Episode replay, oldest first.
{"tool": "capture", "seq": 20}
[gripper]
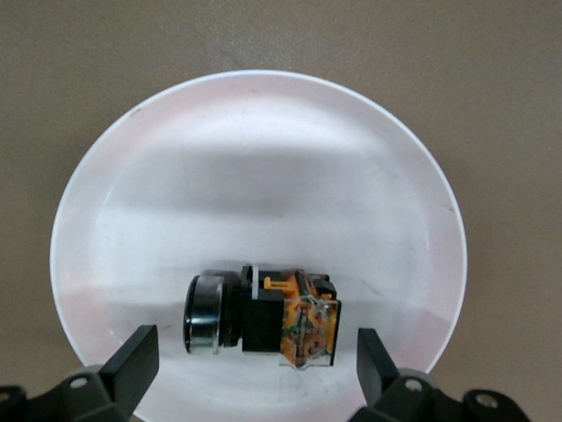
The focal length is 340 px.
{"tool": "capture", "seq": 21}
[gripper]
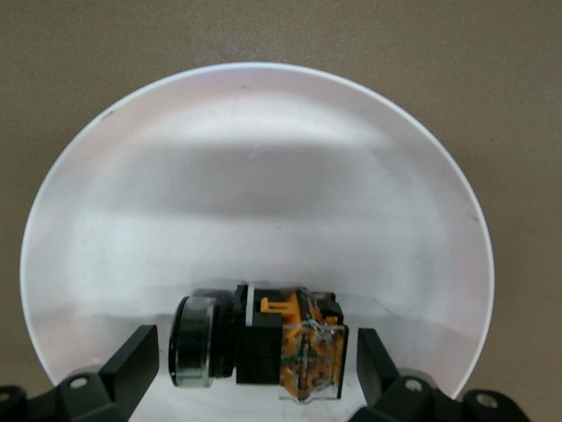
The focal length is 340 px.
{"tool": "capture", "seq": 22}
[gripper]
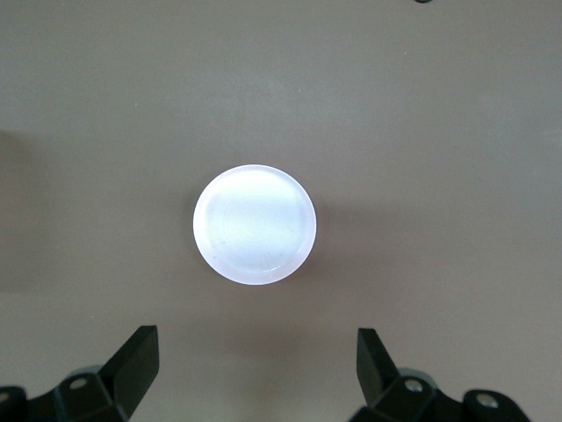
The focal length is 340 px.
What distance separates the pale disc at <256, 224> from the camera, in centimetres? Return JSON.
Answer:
{"result_cm": 52.6}
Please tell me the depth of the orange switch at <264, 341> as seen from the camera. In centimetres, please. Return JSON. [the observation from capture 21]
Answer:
{"result_cm": 12.8}
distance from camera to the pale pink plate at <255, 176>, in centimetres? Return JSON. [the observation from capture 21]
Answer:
{"result_cm": 13.8}
